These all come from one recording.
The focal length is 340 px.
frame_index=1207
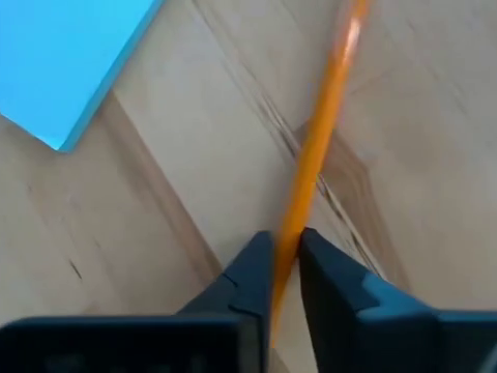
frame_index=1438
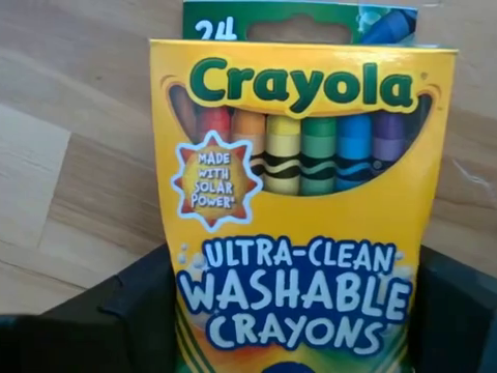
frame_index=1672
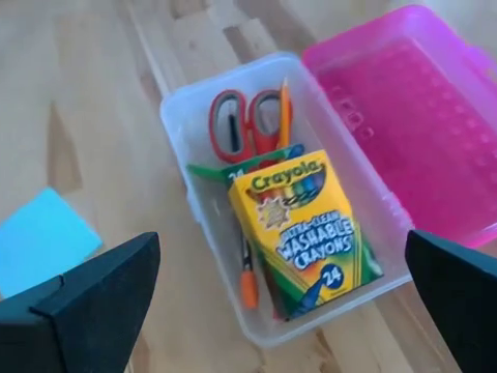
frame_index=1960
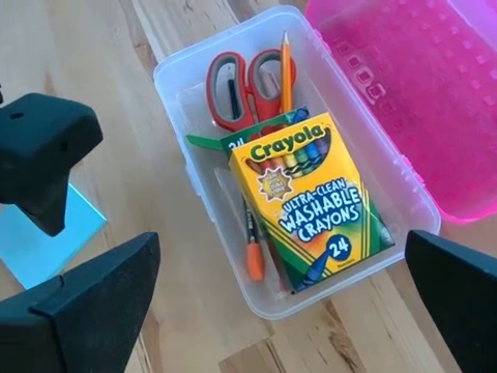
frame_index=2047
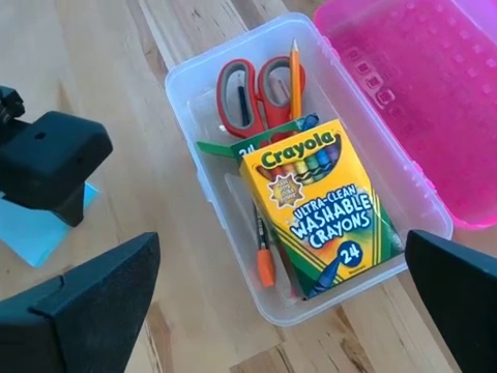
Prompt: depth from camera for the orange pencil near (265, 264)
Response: Looks like 241 mm.

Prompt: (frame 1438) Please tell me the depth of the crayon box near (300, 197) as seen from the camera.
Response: Maybe 72 mm.

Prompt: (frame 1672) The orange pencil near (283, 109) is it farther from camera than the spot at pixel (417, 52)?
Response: no

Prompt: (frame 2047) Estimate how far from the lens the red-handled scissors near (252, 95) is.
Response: It's roughly 275 mm from the lens.

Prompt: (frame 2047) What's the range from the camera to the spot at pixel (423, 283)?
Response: 96 mm from the camera.

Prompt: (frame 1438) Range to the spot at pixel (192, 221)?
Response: Its depth is about 75 mm.

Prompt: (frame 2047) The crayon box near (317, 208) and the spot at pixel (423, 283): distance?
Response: Close to 110 mm.

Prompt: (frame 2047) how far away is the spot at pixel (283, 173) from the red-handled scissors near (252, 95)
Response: ~94 mm

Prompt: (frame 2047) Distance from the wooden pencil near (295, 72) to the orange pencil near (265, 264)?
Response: Close to 151 mm.

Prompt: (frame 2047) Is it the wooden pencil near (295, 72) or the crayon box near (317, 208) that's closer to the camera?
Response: Closer: the crayon box

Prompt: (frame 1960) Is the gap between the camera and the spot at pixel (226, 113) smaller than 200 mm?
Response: no

